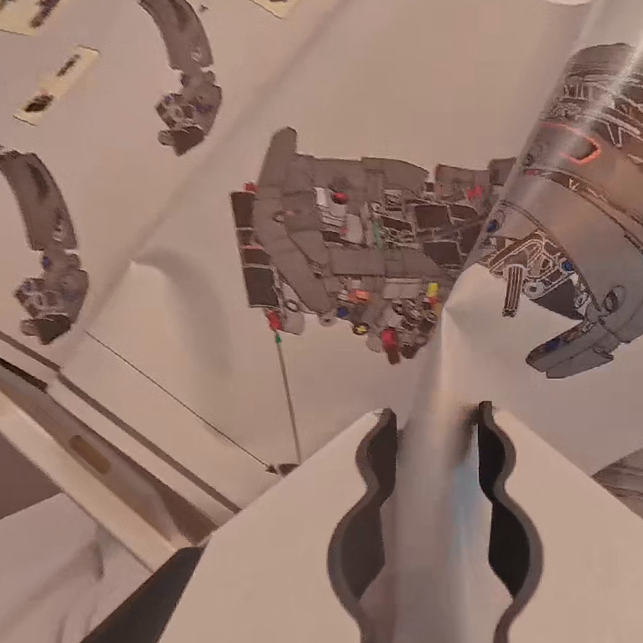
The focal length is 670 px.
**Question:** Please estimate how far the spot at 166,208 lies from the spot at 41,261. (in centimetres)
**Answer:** About 4.3 cm, straight-line.

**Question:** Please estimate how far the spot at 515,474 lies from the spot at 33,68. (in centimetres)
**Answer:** About 25.0 cm, straight-line.

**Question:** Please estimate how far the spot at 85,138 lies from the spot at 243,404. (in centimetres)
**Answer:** About 10.7 cm, straight-line.

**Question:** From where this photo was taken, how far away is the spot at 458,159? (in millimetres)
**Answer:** The spot at 458,159 sits about 228 mm away.

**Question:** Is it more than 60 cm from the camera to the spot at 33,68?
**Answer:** No

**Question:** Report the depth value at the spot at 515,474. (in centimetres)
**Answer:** The spot at 515,474 sits about 10.2 cm away.

